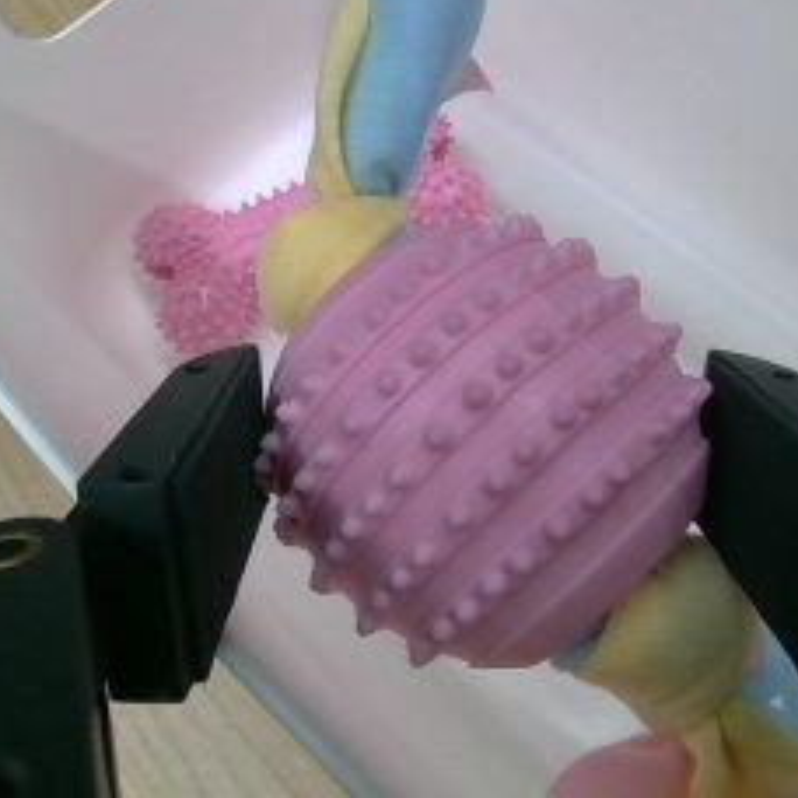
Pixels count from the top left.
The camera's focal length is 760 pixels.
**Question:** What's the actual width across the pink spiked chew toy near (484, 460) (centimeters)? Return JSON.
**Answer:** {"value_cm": 5.1}

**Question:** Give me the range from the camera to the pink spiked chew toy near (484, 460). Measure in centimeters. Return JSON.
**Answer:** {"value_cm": 7.9}

